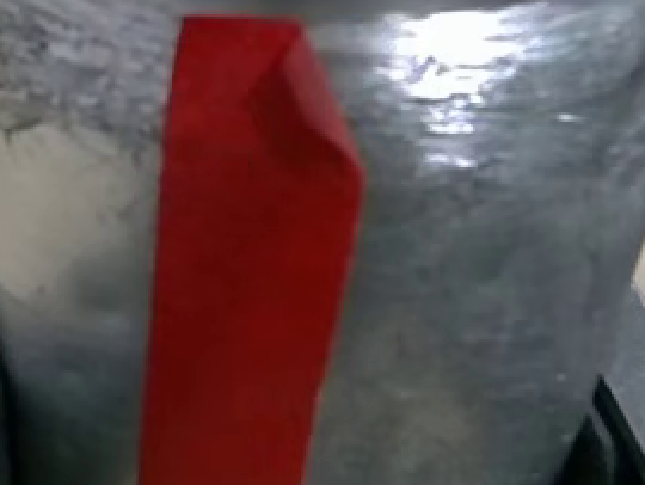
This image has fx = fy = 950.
In this photo, does point (562, 479) lie less than 40 millimeters from the point the shot was taken from?
Nope

In this photo, does point (435, 37) lie less than 20 millimeters from the point the shot was taken from?
Nope

In this photo, does point (65, 314) lie less than 30 millimeters from the point the shot was taken from?
Nope

In this photo, does point (584, 94) lie less than 24 millimeters from the point the shot was taken from?
Nope

In this photo, does point (560, 397) lie less than 100 millimeters from the point the shot was taken from?
Yep

In this photo, does point (127, 481) lie less than 30 millimeters from the point the shot was taken from?
Nope

For this image, determine the depth of point (474, 388).
60 millimeters

Determine the distance from point (65, 314) to point (562, 479).
36 millimeters

